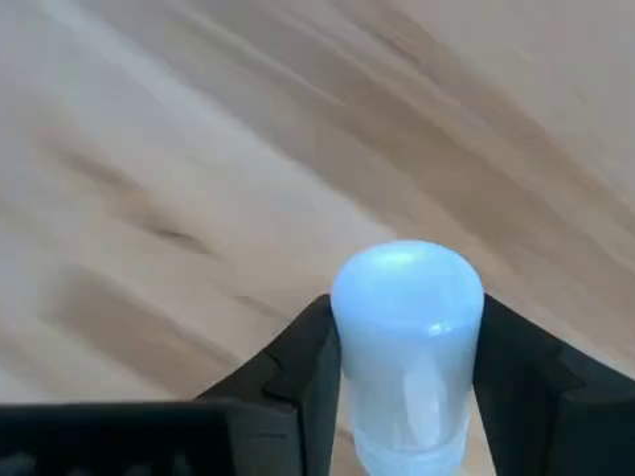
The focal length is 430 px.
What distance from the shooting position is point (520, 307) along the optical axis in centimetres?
13.6

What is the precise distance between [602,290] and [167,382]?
7.00 inches

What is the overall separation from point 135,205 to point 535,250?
0.449 ft

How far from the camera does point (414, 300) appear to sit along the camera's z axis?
0.090 metres

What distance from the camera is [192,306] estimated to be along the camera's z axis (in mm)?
174

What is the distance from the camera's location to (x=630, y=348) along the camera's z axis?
0.433 ft

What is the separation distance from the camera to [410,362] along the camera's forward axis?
0.087m

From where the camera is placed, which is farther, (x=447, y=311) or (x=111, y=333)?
(x=111, y=333)

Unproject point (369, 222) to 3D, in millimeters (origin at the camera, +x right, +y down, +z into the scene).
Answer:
(17, -5, 139)

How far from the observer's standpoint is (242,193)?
147 mm

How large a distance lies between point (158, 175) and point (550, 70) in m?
0.126

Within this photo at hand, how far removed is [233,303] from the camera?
0.168 metres

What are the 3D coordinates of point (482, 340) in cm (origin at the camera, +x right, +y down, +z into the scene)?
(3.3, 2.1, 8.4)

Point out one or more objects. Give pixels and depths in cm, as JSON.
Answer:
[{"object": "white bottle", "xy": [409, 329], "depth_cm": 8.5}]

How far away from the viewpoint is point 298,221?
145mm

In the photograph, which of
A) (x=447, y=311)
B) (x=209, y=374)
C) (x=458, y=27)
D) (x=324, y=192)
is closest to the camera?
(x=447, y=311)

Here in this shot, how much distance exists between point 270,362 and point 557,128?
3.85 inches

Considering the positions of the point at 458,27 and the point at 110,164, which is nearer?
the point at 458,27
